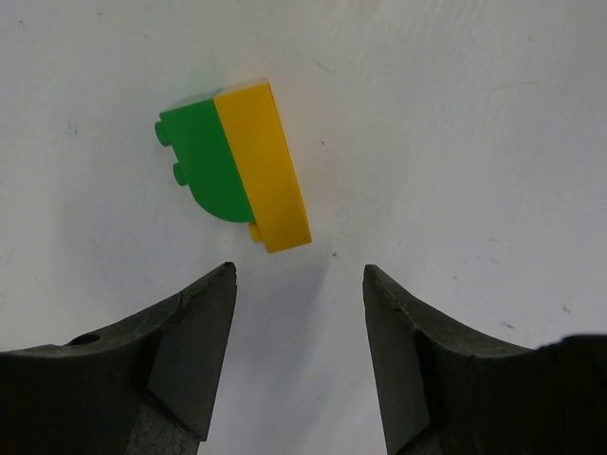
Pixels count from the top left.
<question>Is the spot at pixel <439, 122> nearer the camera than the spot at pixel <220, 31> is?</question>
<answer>no</answer>
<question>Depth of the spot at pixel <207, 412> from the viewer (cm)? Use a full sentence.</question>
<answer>From where the picture was taken, the spot at pixel <207, 412> is about 11.3 centimetres away.</answer>
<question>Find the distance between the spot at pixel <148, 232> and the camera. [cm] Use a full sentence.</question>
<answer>Looking through the camera, the spot at pixel <148, 232> is about 17.9 centimetres away.</answer>
